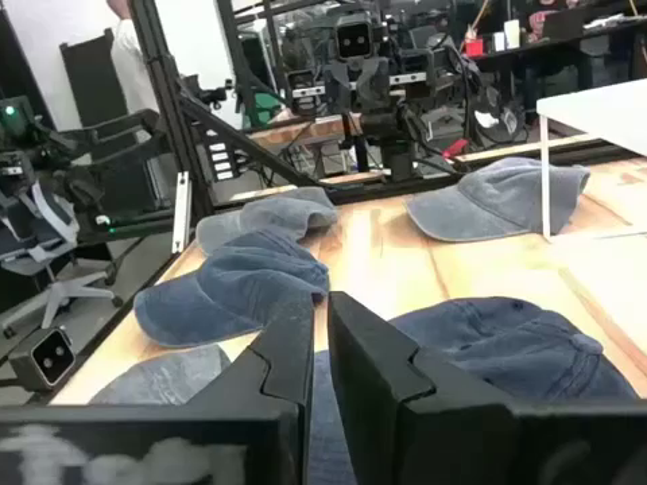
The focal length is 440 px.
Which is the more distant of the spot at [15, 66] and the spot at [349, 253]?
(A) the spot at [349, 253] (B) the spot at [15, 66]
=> (B)
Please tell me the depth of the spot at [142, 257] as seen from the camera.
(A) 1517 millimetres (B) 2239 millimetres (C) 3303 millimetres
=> (C)
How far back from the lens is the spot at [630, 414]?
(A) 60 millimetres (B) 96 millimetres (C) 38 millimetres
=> (C)
